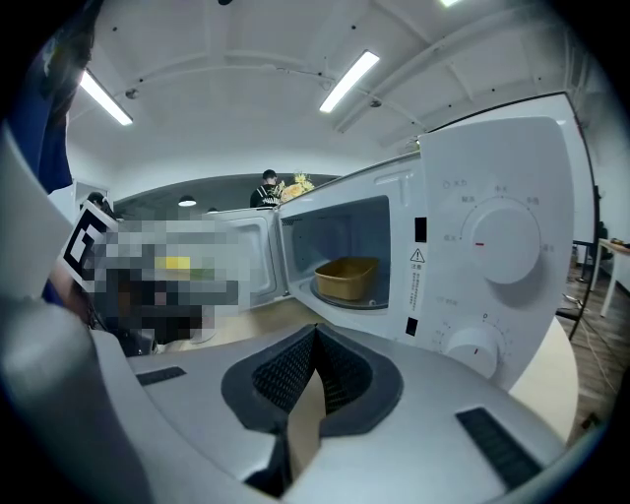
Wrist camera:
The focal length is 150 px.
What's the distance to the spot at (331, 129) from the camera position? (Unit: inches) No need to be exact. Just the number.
118
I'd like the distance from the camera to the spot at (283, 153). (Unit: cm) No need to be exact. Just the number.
275
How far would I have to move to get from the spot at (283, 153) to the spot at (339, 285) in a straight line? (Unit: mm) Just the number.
3342
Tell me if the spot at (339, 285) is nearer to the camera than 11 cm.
no
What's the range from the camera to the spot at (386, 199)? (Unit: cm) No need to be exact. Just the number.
14
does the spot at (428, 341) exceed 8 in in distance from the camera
no
